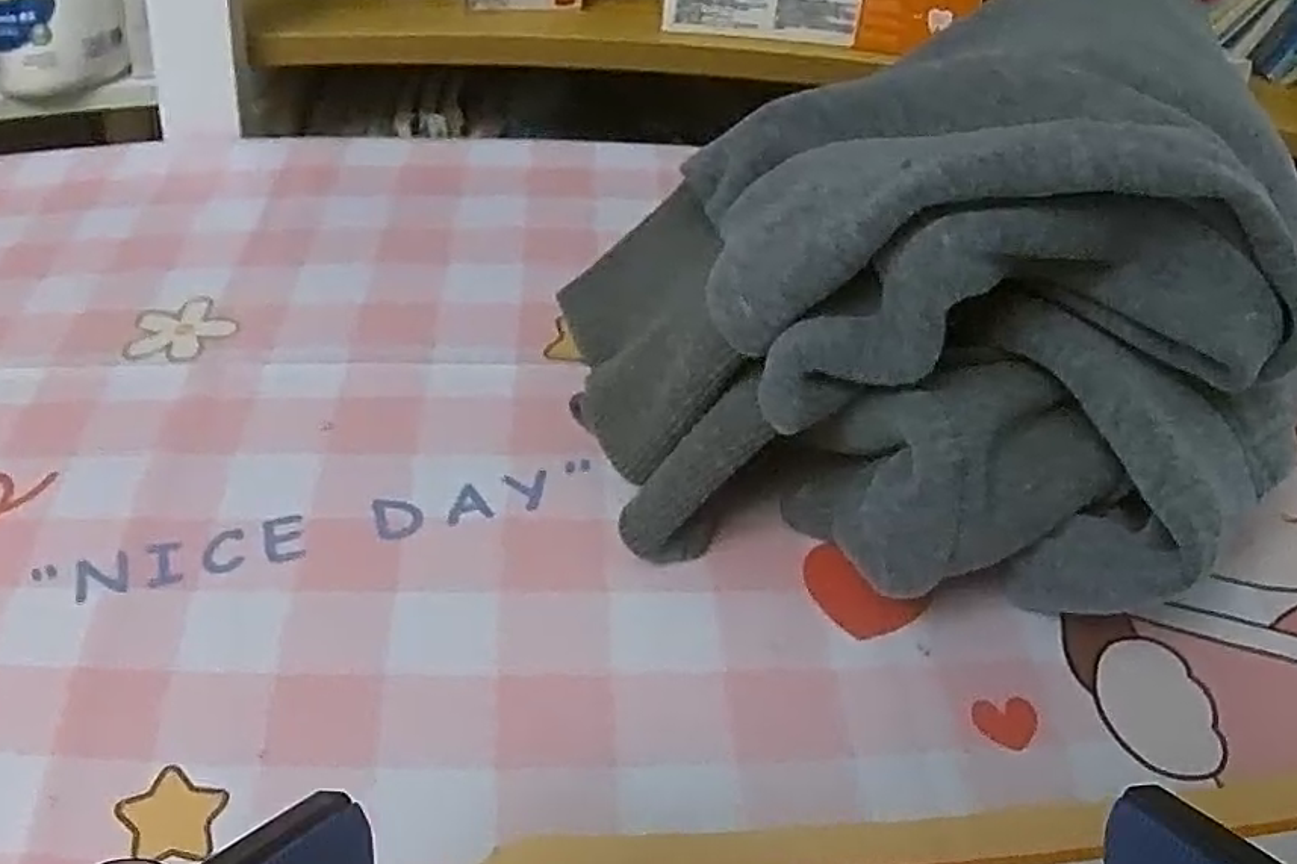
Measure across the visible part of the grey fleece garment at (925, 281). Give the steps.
Actual size ≈ 15.0 cm
Opposite edges: (834, 86), (1081, 614)
Apparent size = sqrt((1081 - 834)^2 + (614 - 86)^2) = 583 px
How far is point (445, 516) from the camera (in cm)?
28.7
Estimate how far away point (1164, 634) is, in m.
0.29
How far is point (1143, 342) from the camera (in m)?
0.25
